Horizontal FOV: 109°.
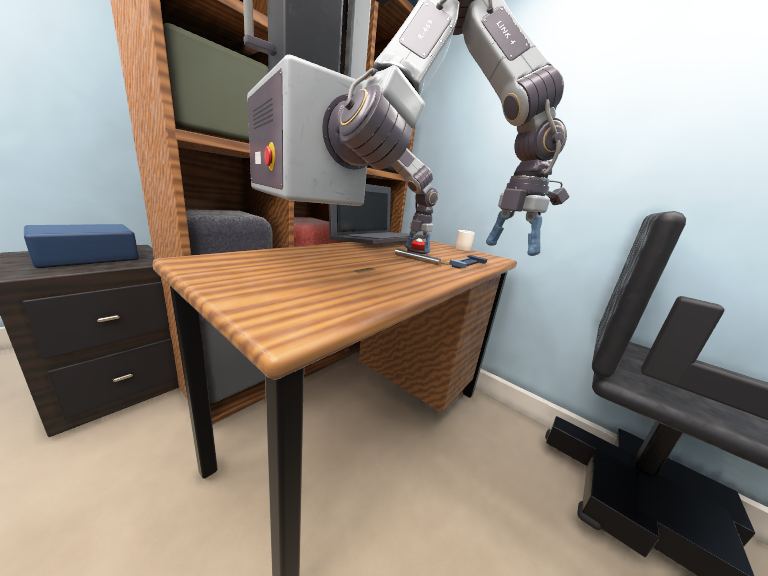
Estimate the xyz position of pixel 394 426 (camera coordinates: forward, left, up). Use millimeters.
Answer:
(1265, -48, -639)

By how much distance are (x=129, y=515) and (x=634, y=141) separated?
2122mm

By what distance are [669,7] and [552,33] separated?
0.350 m

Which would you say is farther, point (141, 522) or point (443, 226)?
point (443, 226)

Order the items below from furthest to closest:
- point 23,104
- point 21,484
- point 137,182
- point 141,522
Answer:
point 137,182, point 23,104, point 21,484, point 141,522

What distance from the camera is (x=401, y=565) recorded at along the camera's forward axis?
79.7 cm

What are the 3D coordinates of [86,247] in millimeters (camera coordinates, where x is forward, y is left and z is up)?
(1021, 1107, 151)

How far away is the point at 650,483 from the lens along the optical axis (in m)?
0.983

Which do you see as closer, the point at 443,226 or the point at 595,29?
the point at 595,29

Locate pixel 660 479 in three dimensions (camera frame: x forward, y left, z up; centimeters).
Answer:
(100.4, -101.2, -70.1)

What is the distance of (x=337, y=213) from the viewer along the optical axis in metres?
1.281

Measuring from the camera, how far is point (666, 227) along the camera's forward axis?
0.699 m

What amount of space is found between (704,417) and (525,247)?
824mm

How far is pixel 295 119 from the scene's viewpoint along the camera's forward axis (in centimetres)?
43.2

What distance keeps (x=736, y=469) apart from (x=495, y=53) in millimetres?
1649

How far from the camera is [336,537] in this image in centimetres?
84.2

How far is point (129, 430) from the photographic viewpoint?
1.094 m

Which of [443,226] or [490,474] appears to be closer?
[490,474]

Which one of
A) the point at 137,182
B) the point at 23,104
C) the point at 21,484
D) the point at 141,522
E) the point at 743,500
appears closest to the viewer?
the point at 141,522

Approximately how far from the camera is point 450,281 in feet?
2.706

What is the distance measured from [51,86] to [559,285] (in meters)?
2.620

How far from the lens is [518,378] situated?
1472 mm

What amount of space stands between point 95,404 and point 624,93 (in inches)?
93.15
